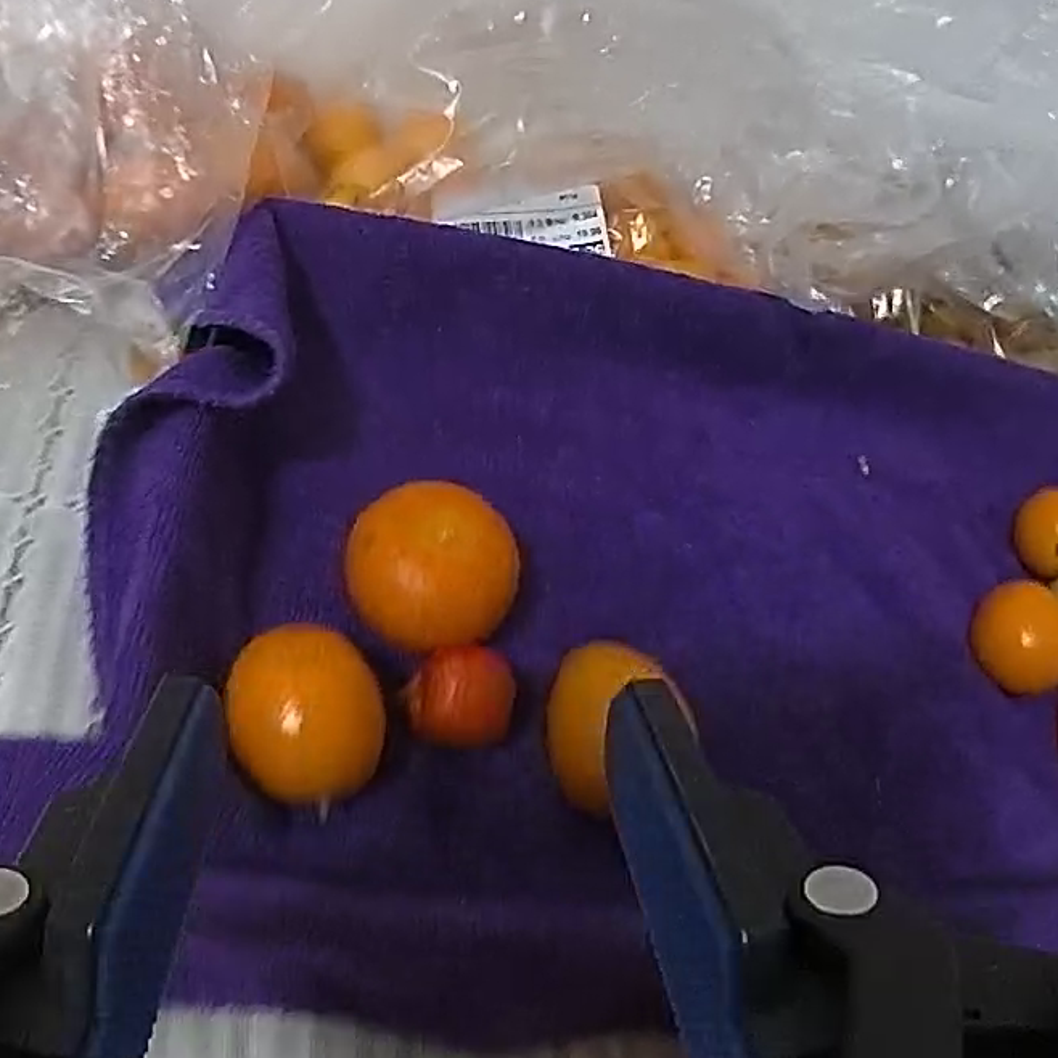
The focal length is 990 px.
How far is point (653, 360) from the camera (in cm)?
31.0
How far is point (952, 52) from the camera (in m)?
0.311
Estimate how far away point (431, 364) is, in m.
0.297
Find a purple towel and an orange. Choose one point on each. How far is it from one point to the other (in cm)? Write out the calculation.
Purple towel: pixel (756, 491), depth ≈ 29.2 cm
Orange: pixel (426, 557), depth ≈ 21.5 cm
Gap across the image ≈ 10.3 cm
Depth gap = 29.2 - 21.5 = 7.7 cm
Total distance = √(gap across the image² + depth gap²) = √(10.3² + 7.7²) = 12.9 cm
